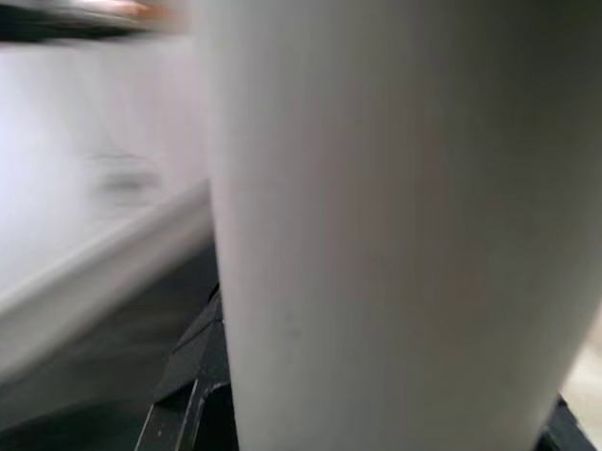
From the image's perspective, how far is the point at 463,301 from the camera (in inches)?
1.95

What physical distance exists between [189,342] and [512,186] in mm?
60

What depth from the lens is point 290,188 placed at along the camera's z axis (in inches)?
1.93

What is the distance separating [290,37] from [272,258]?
0.028 meters

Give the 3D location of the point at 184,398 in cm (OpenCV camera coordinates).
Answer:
(-1.8, 2.7, 6.1)

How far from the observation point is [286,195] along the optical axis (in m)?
0.050

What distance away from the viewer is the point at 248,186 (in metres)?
0.052

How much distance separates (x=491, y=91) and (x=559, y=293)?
0.028 m

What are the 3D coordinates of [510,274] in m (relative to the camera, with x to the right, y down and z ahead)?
(0.026, 0.006, 0.048)

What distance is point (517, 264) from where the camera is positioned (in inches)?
1.87

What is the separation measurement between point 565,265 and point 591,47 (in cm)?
2.5

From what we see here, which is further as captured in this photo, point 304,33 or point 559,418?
point 559,418

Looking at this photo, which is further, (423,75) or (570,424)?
(570,424)

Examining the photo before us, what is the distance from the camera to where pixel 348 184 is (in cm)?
4.7

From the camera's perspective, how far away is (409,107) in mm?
42

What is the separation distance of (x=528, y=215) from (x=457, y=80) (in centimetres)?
1.8

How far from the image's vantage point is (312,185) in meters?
0.048

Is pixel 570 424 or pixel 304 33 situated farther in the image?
pixel 570 424

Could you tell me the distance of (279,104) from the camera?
0.150ft

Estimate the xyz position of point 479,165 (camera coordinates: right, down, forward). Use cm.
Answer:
(2.0, -0.7, 4.3)
